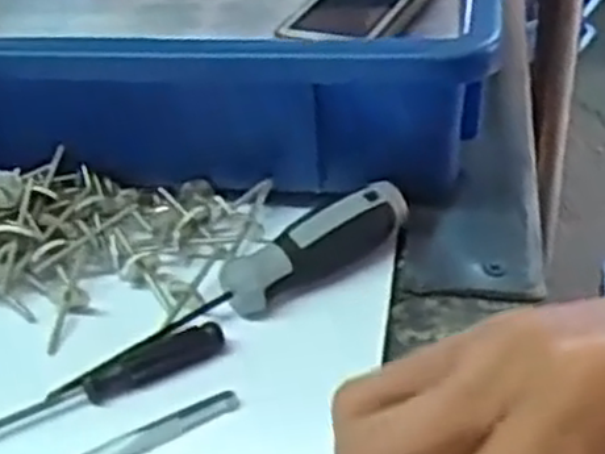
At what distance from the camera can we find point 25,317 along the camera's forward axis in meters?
0.360

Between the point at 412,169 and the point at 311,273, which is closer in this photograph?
the point at 311,273

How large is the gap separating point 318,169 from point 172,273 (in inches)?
2.88

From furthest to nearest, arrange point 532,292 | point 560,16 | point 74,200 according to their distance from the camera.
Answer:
1. point 560,16
2. point 74,200
3. point 532,292

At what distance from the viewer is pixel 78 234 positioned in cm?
37.6

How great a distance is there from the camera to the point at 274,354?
33.7 cm

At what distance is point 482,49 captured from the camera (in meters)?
0.343

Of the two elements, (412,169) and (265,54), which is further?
(412,169)

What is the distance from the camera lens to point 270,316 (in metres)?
0.351

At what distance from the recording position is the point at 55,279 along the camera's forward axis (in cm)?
37.2

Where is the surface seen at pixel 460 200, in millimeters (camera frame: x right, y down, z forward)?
(65, -11, 400)

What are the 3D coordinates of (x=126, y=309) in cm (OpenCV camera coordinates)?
(-6.7, 3.1, 36.3)

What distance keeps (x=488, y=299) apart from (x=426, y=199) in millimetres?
63

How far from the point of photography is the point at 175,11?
22.98 inches

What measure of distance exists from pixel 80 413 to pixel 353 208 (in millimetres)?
124

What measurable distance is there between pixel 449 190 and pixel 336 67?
8.1 centimetres

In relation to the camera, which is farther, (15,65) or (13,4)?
(13,4)

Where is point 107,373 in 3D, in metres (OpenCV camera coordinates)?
(-0.066, 0.049, 0.324)

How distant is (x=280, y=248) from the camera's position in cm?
35.7

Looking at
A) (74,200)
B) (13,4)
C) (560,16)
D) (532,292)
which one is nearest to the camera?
(532,292)

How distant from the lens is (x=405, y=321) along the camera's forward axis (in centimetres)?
34.8

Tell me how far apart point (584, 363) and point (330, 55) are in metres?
0.185
